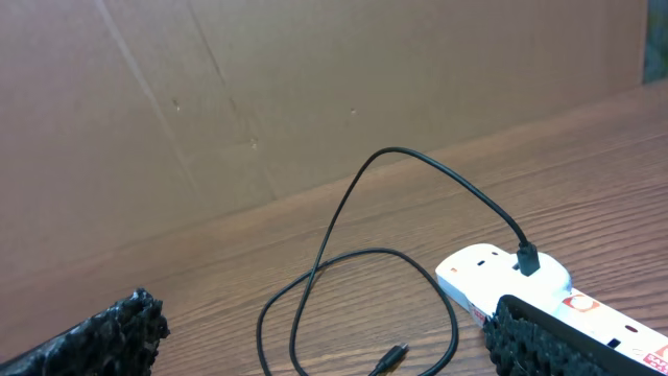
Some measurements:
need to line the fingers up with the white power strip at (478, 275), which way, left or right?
right
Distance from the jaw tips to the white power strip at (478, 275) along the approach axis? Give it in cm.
15.9 cm
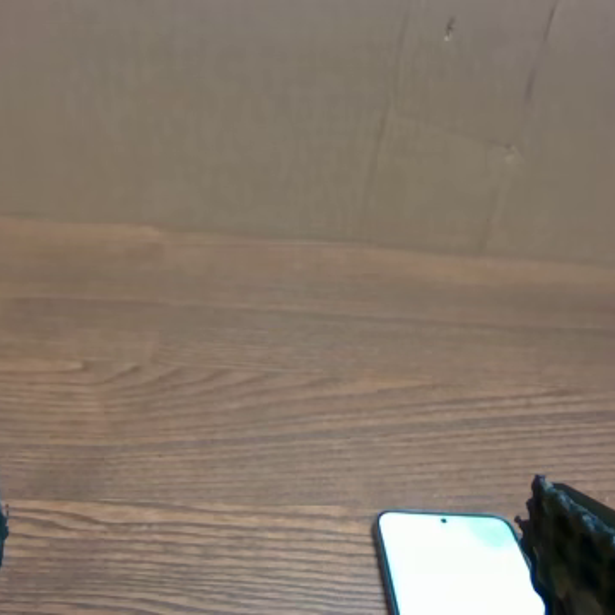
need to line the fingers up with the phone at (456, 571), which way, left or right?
right
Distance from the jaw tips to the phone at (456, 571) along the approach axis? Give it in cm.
11.5 cm
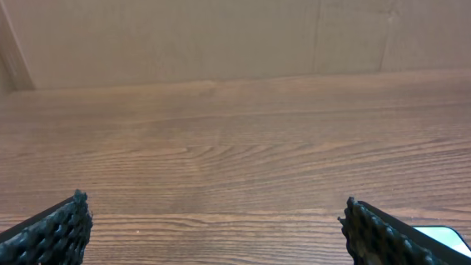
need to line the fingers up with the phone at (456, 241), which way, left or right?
right
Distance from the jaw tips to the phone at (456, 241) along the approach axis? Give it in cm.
6.1 cm
